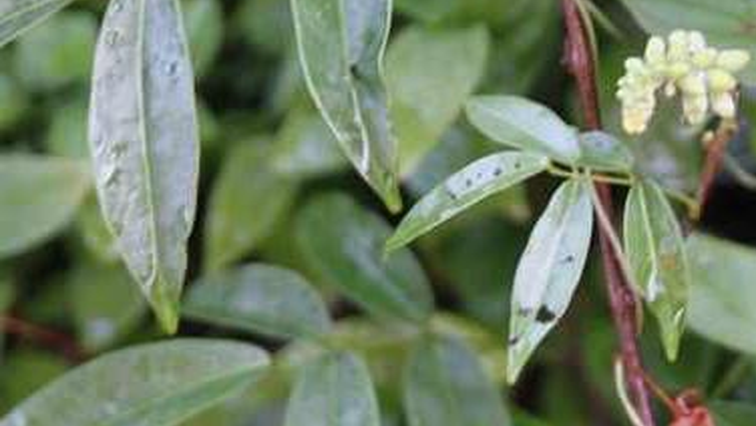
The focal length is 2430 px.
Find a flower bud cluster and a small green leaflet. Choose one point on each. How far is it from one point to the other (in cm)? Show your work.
Flower bud cluster: at (680, 77), depth ≈ 39.9 cm
Small green leaflet: at (145, 133), depth ≈ 41.3 cm
Difference across the image ≈ 9.1 cm
Depth difference = 41.3 - 39.9 = 1.4 cm
Distance = √(difference across the image² + depth difference²) = √(9.1² + 1.4²) = 9.2 cm
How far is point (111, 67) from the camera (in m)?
0.42
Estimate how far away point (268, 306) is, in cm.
51.1
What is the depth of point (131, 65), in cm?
41.7
